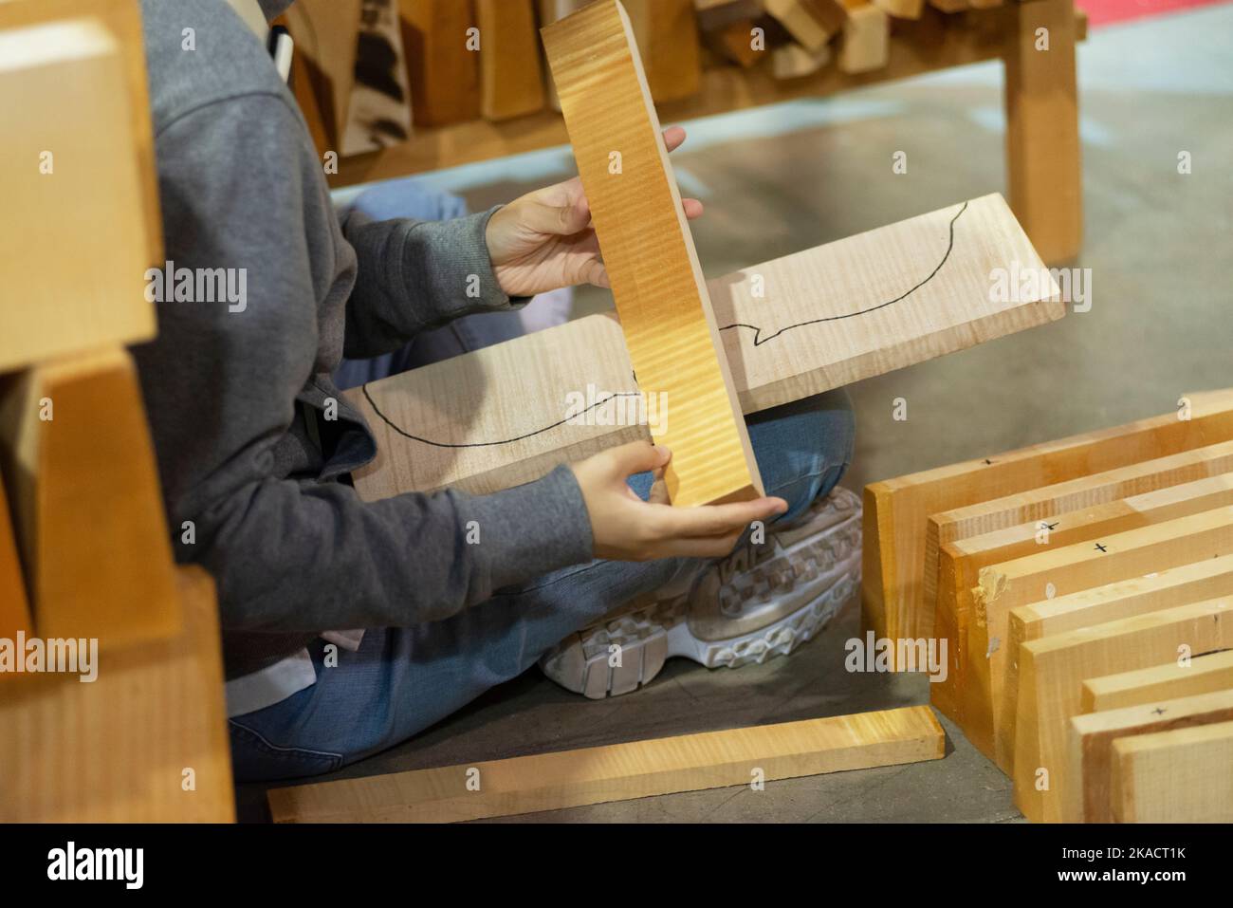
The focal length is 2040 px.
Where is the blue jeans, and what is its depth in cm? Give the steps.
Pixel: (516, 615)
Endpoints: (239, 777), (841, 393)
Size in the image = √((841 − 239)² + (777 − 393)²) = 714 px
Real size ≈ 53.7 cm
Depth = focal length × real size / size in the image = 2040 × 53.7 / 714 = 153.4 cm
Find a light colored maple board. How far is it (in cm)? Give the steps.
Pixel: (753, 368)
Endpoints: (358, 472), (1024, 250)
Size in the image = √((1024 − 358)² + (472 − 250)²) = 702 px
Real size ≈ 51.6 cm
Depth = focal length × real size / size in the image = 2040 × 51.6 / 702 = 149.9 cm
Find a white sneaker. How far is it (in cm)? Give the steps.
Pixel: (726, 607)
Endpoints: (559, 684), (859, 546)
Size in the image = √((859 − 559)² + (684 − 546)²) = 330 px
Real size ≈ 26.2 cm
Depth = focal length × real size / size in the image = 2040 × 26.2 / 330 = 162.0 cm
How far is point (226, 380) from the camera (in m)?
1.229
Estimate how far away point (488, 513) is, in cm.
134.6
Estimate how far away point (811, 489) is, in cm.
160.6
